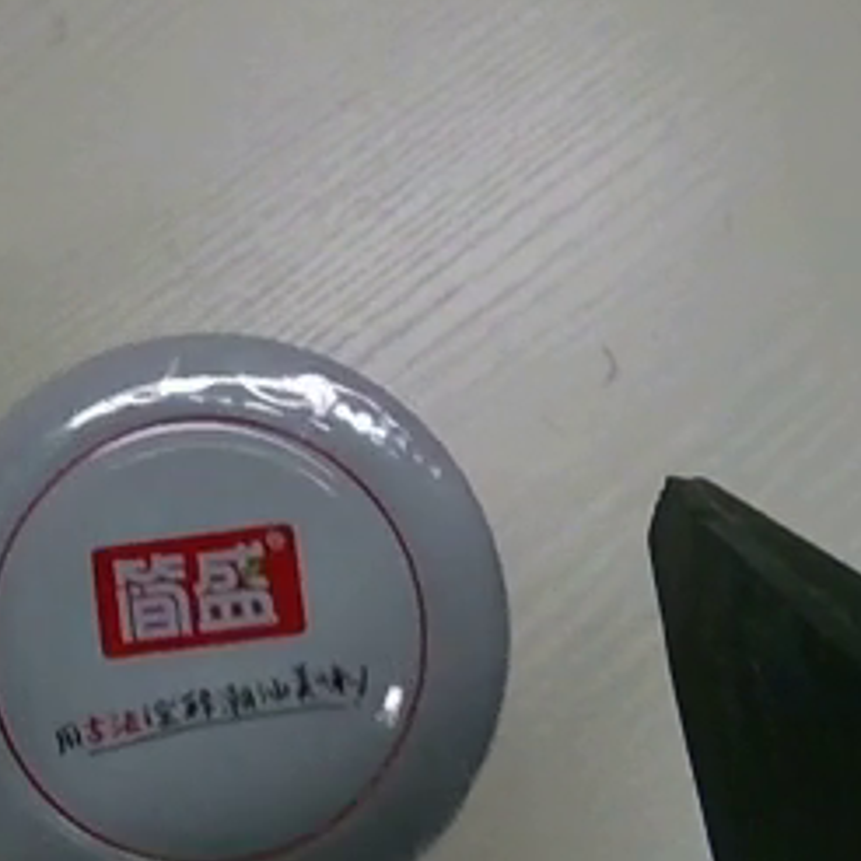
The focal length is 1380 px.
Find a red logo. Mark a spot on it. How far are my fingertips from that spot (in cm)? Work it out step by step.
Where the fingertips would meet: at (289, 519), depth ≈ 14.9 cm
Red logo: at (208, 589), depth ≈ 13.4 cm
Ahead = object depth − fingertip depth = 13.4 − 14.9 = -1.5 cm
Right of the fingertips ≈ -0.7 cm
Down from the fingertips ≈ 0.5 cm
Total distance = √(ahead² + right² + down²) = √((-1.5)² + (-0.7)² + 0.5²) = 1.7 cm
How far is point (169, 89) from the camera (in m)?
0.24
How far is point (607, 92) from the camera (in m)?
0.24
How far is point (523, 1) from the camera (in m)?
0.25
